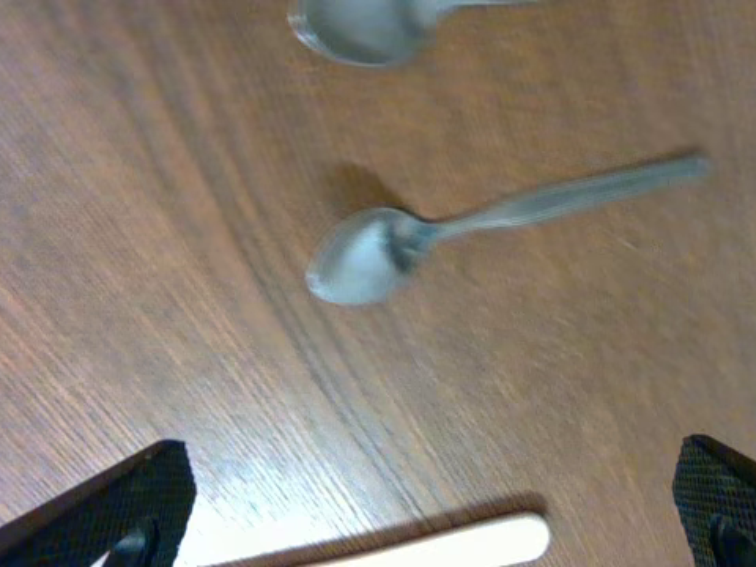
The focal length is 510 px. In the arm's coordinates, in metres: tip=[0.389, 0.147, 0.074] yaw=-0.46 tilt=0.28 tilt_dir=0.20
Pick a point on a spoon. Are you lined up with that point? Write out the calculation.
Spoon: at (381, 241)
Where the gripper would land: (381, 315)
Error right in the image ≈ 0.000 m
Error up in the image ≈ 0.025 m
Image right, in the arm's axes = (cos(yaw), sin(yaw)) = (cos(-0.46), sin(-0.46)) = (0.896, -0.444)
Image up, in the arm's axes = (-sin(yaw), cos(yaw)) = (0.444, 0.896)
Move = error right * image right + error up * image up = 0.000 * (0.896, -0.444) + 0.025 * (0.444, 0.896) = (0.011, 0.022) m
Target = tip + move = (0.389, 0.147) + (0.011, 0.022) = (0.400, 0.169) m
Distance to move = sqrt(0.011^2 + 0.022^2) = 0.025 m
Lined up (within 0.02 m)? 0.025 >= 0.02, so no
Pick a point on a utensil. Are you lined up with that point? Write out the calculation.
Utensil: at (501, 542)
Where the gripper would land: (381, 315)
Error right in the image ≈ 0.047 m
Error up in the image ≈ -0.105 m
Image right, in the arm's axes = (cos(yaw), sin(yaw)) = (cos(-0.46), sin(-0.46)) = (0.896, -0.444)
Image up, in the arm's axes = (-sin(yaw), cos(yaw)) = (0.444, 0.896)
Move = error right * image right + error up * image up = 0.047 * (0.896, -0.444) + (-0.105) * (0.444, 0.896) = (-0.005, -0.115) m
Target = tip + move = (0.389, 0.147) + (-0.005, -0.115) = (0.384, 0.032) m
Distance to move = sqrt((-0.005)^2 + (-0.115)^2) = 0.115 m
Lined up (within 0.02 m)? 0.115 >= 0.02, so no
